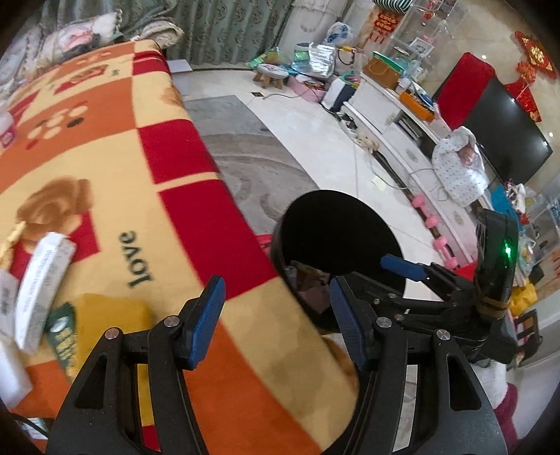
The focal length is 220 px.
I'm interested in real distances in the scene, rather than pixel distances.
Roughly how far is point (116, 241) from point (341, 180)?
1.261m

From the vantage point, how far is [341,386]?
17.9 cm

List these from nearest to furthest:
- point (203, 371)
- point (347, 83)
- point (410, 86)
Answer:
1. point (203, 371)
2. point (410, 86)
3. point (347, 83)

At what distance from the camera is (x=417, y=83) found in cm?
121.3

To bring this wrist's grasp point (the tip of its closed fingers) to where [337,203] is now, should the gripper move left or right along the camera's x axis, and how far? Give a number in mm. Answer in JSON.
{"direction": "right", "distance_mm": 98}

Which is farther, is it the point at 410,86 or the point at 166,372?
the point at 410,86

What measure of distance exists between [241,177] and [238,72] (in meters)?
1.538

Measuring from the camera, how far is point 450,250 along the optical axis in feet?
4.038

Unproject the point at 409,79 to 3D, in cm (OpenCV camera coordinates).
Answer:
(102.7, -116.6, 113.9)

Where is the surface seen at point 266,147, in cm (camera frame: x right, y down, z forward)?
(-6.9, -49.9, 125.2)

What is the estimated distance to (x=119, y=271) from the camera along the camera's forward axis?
16.8cm

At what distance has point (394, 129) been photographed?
1.356 metres

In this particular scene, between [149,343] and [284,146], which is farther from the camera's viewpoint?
[284,146]

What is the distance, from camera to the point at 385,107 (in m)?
1.319

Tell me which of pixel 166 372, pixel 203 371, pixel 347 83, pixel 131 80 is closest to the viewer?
pixel 166 372

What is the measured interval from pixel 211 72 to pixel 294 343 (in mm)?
2288

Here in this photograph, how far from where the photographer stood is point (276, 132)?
133.8cm

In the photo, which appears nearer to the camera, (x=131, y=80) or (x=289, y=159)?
(x=131, y=80)

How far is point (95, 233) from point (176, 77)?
149.4cm

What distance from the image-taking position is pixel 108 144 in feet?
0.763

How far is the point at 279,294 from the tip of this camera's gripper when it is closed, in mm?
89

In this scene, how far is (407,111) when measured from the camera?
116.5cm

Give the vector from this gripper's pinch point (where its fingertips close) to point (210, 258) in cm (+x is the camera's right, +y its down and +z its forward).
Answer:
(-6.7, -0.5, 7.8)

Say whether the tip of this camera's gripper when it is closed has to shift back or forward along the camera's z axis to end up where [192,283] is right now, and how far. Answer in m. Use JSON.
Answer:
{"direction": "forward", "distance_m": 0.059}

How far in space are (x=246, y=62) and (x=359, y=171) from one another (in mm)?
1802

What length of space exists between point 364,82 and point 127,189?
1846 mm

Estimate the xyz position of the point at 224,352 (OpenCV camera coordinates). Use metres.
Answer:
(-0.048, 0.110, 0.167)
